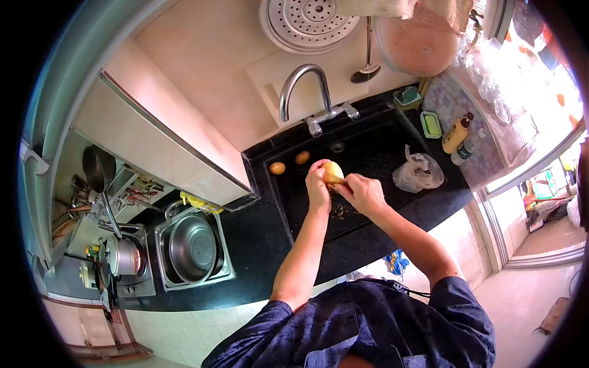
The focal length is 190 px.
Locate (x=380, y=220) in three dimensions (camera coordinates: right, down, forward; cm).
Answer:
(17.2, 8.4, 40.8)

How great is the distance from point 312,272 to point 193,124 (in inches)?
18.96

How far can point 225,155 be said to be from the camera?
564 mm

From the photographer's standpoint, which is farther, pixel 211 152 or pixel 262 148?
pixel 262 148

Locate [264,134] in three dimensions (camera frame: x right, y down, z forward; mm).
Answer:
(-161, -192, 697)

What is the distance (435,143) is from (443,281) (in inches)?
25.41

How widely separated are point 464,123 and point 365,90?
410mm

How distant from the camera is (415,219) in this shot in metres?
0.59

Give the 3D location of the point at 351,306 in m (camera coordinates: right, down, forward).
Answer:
(0.091, 0.245, 0.310)

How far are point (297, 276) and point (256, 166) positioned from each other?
536mm

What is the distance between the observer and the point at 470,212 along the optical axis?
106.8 cm

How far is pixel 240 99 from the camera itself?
504 mm

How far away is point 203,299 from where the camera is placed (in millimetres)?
632

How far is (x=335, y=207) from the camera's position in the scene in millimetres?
727

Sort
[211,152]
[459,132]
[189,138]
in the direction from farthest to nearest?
1. [459,132]
2. [211,152]
3. [189,138]

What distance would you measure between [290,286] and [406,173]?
1.859 feet

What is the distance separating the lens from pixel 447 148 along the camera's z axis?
0.61 metres

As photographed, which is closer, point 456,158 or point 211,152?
point 211,152

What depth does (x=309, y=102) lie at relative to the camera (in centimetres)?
57.2

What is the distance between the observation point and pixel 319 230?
0.43m

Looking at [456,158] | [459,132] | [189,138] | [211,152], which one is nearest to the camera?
[189,138]

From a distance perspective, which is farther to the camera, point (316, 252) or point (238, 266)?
point (238, 266)

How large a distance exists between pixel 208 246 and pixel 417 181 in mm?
980
